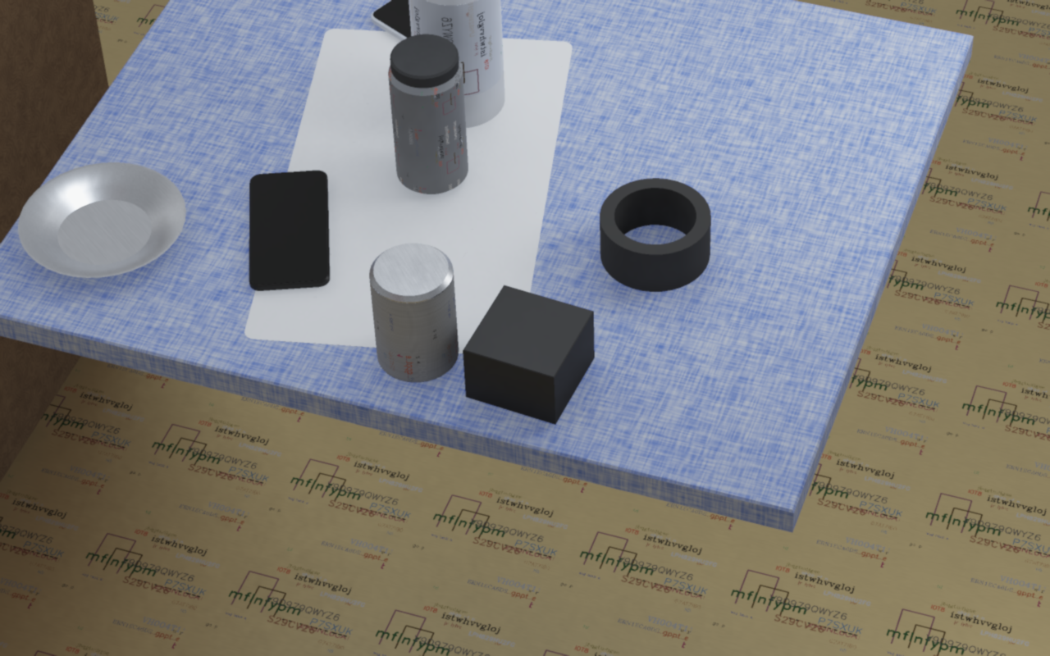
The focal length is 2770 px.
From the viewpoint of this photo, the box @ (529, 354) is 2.41 meters away.
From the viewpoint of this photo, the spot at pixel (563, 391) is 2.43 meters away.
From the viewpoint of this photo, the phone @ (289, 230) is 2.61 meters away.
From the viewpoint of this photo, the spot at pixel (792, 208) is 2.62 meters away.
